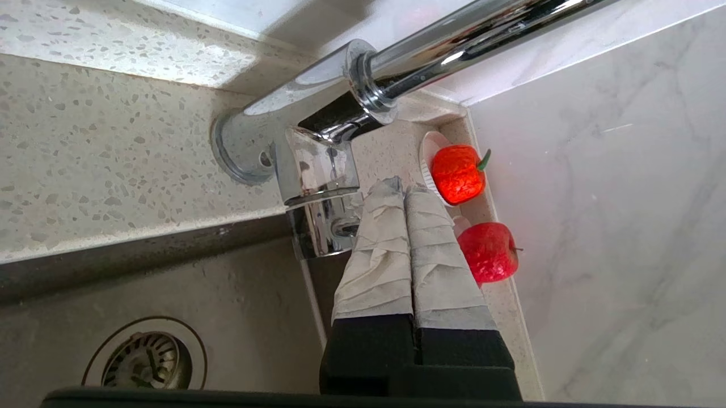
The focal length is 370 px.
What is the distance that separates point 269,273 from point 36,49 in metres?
0.362

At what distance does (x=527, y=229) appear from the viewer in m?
0.500

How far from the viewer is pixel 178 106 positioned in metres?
0.214

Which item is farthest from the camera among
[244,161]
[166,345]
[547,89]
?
[547,89]

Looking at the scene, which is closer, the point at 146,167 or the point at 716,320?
the point at 146,167

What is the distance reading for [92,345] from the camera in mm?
318

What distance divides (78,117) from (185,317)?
0.889ft

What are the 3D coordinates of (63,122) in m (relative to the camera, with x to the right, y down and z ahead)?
(-0.138, -0.040, 0.167)

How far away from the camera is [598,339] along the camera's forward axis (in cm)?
47.2

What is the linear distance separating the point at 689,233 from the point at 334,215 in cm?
43.6

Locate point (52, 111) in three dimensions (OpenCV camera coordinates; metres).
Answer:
(-0.141, -0.044, 0.165)

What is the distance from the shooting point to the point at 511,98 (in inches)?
19.40

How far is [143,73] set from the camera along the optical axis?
197mm

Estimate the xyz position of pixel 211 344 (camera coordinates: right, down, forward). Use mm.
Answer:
(-167, 149, 402)

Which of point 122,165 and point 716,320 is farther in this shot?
point 716,320

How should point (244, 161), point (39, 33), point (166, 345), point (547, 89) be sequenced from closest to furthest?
point (39, 33) < point (244, 161) < point (166, 345) < point (547, 89)

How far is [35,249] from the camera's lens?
15.3 centimetres

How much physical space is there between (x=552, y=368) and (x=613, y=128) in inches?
12.95

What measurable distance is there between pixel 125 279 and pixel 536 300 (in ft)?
1.629

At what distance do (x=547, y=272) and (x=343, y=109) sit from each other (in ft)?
1.384

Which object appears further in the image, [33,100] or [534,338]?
[534,338]

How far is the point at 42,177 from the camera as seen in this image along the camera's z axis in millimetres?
158

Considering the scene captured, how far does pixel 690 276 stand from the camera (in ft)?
1.363
